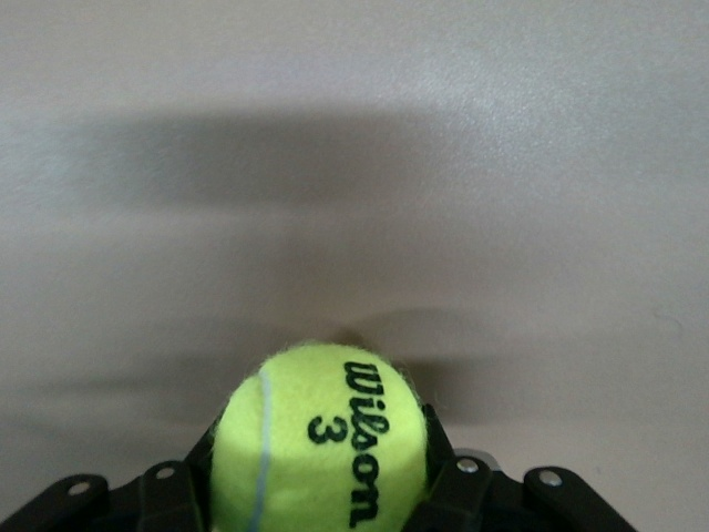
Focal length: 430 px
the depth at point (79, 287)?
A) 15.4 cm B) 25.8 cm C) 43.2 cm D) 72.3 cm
A)
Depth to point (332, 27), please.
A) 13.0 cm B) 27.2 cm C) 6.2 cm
A)
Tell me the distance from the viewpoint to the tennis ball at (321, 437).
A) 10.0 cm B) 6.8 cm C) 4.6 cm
A)
